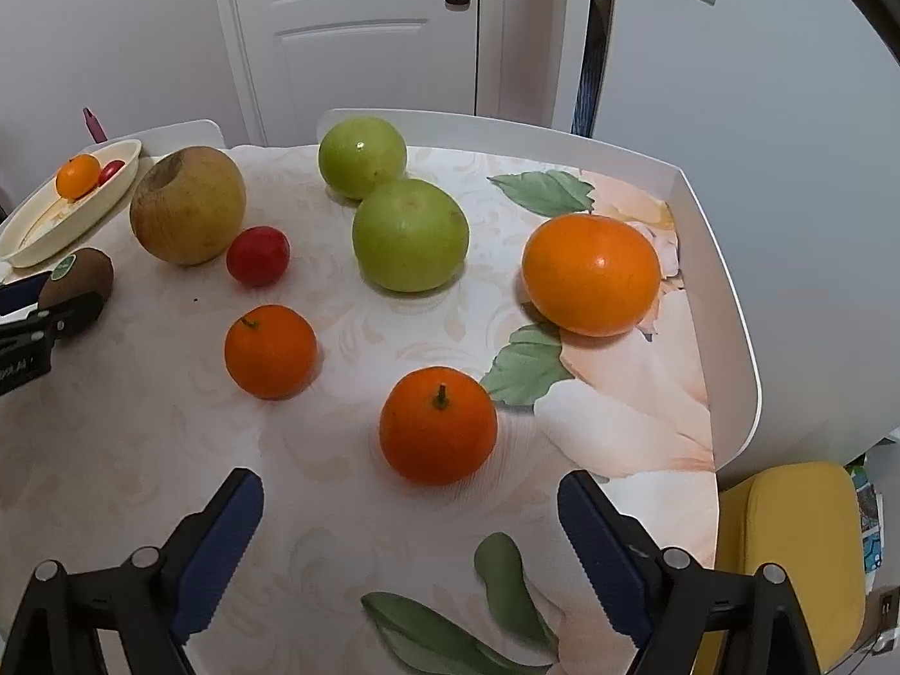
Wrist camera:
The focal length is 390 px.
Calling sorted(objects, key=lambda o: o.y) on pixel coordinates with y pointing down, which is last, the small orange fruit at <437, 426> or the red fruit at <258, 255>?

The small orange fruit.

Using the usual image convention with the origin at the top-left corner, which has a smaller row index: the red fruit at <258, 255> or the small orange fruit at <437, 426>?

The red fruit.

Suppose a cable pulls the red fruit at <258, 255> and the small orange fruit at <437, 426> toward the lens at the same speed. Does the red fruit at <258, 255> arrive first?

No.

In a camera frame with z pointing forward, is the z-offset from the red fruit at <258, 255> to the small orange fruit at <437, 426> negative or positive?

Negative.

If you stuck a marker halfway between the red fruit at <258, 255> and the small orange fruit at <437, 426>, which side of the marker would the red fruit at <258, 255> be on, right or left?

Left.

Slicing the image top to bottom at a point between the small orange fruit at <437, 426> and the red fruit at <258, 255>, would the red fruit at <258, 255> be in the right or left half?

Left.

